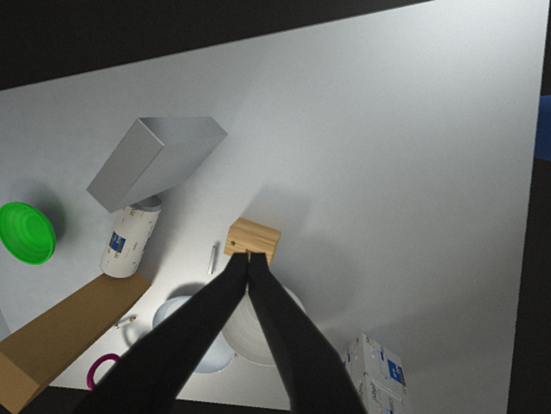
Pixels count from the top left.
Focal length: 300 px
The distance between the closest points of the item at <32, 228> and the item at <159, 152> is 23.4 centimeters.
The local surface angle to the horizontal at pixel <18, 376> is 0 degrees.
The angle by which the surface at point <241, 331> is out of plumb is 28 degrees.
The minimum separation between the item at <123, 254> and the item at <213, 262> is 8.9 centimeters.
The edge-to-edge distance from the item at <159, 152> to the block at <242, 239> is 8.9 centimeters.
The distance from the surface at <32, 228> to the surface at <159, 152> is 41.9 centimeters.
